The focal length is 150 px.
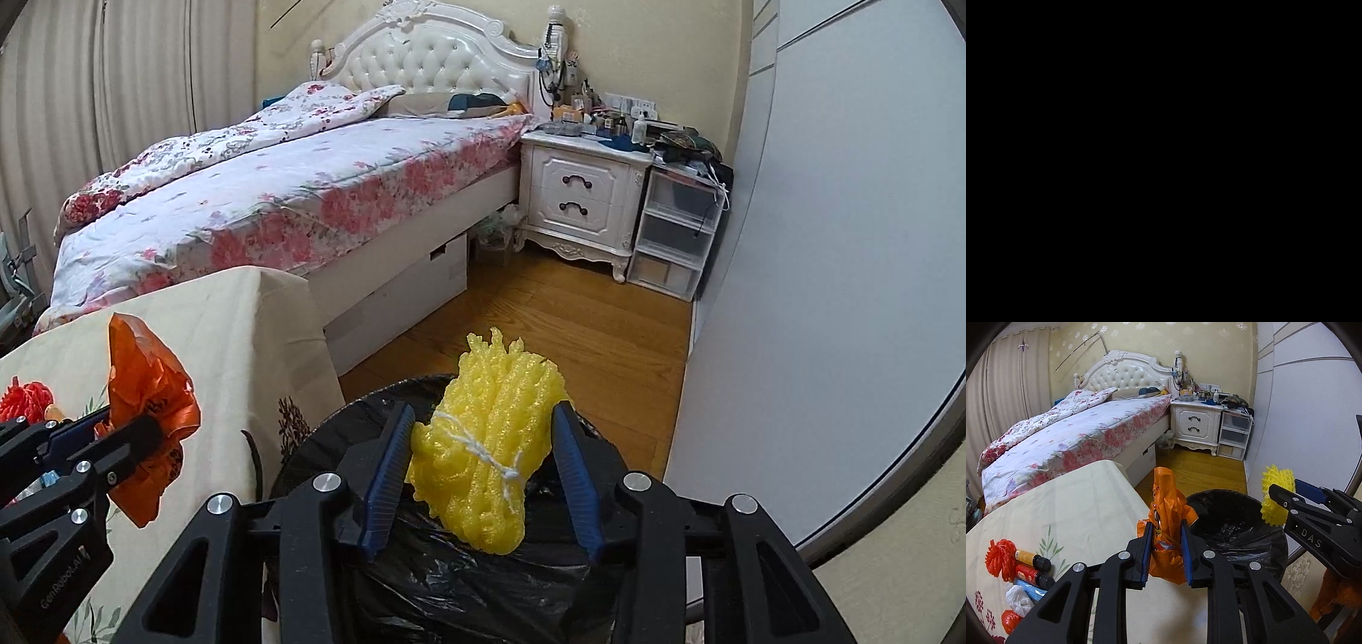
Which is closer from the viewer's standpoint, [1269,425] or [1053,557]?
[1053,557]

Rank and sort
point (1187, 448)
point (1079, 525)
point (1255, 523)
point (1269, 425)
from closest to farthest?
1. point (1079, 525)
2. point (1255, 523)
3. point (1269, 425)
4. point (1187, 448)

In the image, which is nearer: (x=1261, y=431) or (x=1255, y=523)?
(x=1255, y=523)

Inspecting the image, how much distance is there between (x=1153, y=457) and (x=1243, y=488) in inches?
33.57

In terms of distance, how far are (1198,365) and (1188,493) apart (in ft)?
5.049

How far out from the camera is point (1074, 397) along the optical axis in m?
1.614

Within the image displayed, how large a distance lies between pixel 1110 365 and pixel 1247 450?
2.165 meters

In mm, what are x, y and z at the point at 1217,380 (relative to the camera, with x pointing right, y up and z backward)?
(609, 1287, -1400)

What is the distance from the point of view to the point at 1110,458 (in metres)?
0.757

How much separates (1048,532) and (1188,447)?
1600 millimetres

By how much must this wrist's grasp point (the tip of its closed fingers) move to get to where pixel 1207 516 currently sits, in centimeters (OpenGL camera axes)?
(10.0, -3.3, -22.5)

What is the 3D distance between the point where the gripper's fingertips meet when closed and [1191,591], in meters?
0.079

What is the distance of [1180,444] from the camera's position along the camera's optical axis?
64.19 inches

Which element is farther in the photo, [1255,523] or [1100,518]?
[1255,523]

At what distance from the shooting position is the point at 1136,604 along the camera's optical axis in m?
0.122

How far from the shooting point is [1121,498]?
0.242 m

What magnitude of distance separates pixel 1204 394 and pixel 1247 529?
1617 mm

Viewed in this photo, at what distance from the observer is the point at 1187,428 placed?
4.916ft

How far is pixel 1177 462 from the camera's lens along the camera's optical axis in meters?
1.494

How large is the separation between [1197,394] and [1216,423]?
45.3 centimetres

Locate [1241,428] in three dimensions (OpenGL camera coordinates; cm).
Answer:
(77.7, 61.6, -134.4)

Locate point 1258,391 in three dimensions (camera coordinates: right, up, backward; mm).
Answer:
(903, 953, -1054)

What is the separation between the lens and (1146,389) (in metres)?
1.385

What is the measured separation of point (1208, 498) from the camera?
0.360m

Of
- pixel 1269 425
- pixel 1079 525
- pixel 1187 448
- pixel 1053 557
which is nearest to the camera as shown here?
pixel 1053 557

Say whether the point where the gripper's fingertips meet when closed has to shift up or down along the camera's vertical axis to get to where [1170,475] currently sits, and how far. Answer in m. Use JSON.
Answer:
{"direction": "up", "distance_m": 0.044}

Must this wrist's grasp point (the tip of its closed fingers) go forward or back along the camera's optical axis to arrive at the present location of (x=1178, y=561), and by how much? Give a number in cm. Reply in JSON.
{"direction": "back", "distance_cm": 3.1}
